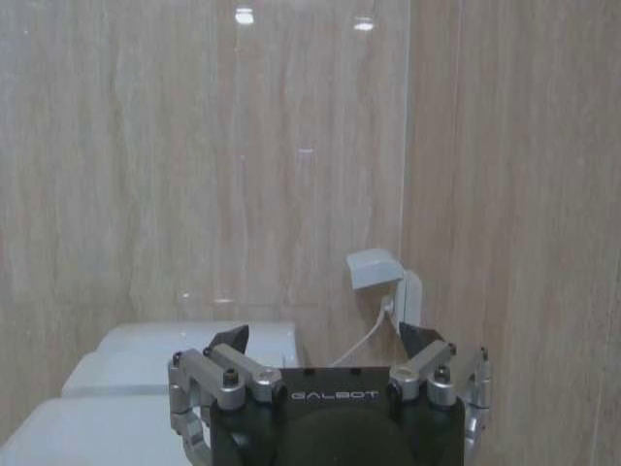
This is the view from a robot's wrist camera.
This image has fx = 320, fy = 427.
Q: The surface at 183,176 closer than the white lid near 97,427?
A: No.
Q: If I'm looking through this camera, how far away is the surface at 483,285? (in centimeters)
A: The camera sees the surface at 483,285 at a depth of 43.6 centimeters.
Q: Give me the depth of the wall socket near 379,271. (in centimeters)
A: Seen from the camera, the wall socket near 379,271 lies at a depth of 64.4 centimeters.
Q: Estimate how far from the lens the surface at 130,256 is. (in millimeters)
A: The distance between the lens and the surface at 130,256 is 763 millimeters.
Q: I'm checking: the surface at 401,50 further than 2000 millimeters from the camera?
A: No.
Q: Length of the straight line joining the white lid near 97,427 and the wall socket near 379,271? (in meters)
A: The Euclidean distance from the white lid near 97,427 to the wall socket near 379,271 measures 0.511 meters.
